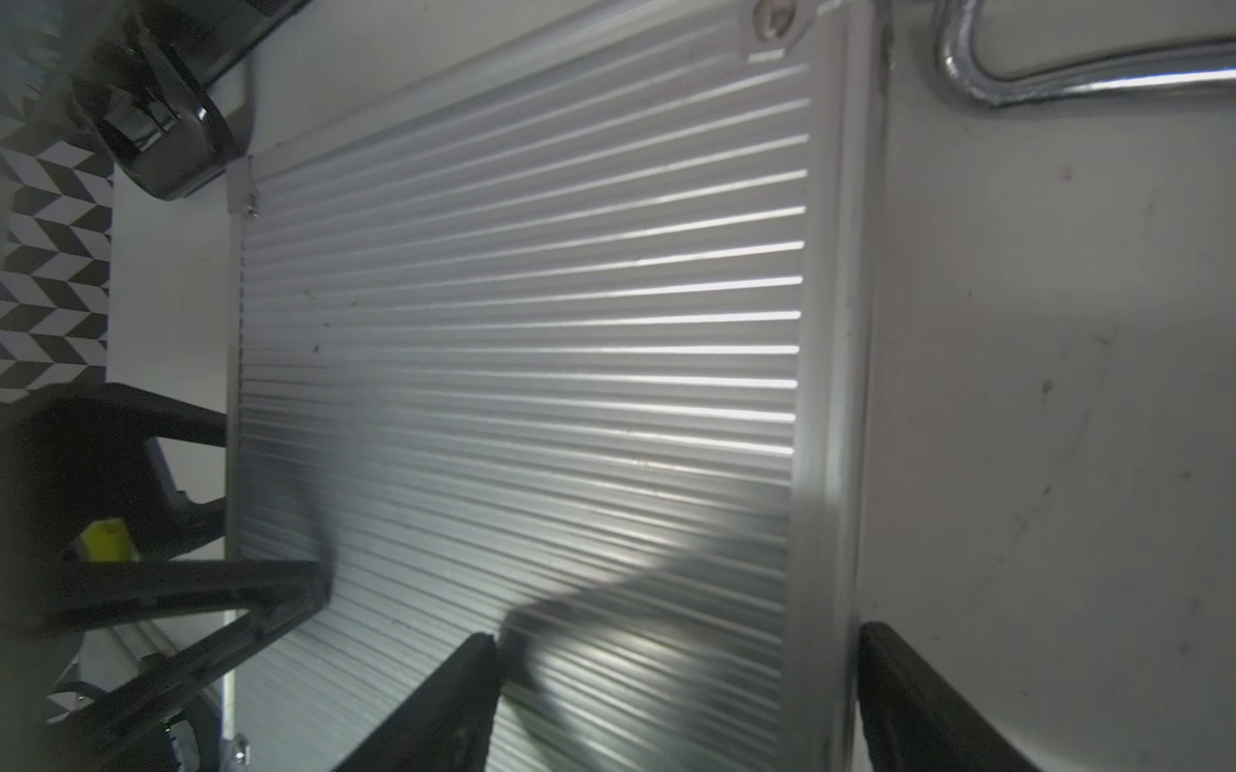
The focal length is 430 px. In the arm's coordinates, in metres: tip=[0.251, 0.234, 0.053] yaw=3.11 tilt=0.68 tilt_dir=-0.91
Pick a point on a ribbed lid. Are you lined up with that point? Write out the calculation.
Ribbed lid: at (522, 374)
Going straight down, the gripper lands at: (652, 647)
Offset right in the image ≈ -0.026 m
Offset up in the image ≈ 0.055 m
Image right, in the arm's axes = (cos(yaw), sin(yaw)) = (cos(3.11), sin(3.11)) = (-1.000, 0.032)
Image up, in the arm's axes = (-sin(yaw), cos(yaw)) = (-0.032, -1.000)
Move = offset right · image right + offset up · image up = -0.026 · (-1.000, 0.032) + 0.055 · (-0.032, -1.000) = (0.024, -0.056) m
New position = tip + move = (0.251, 0.234) + (0.024, -0.056) = (0.275, 0.178) m
Distance to move = √(0.024² + (-0.056)²) = 0.061 m
Lined up (within 0.02 m)? 0.061 ≥ 0.02, so no
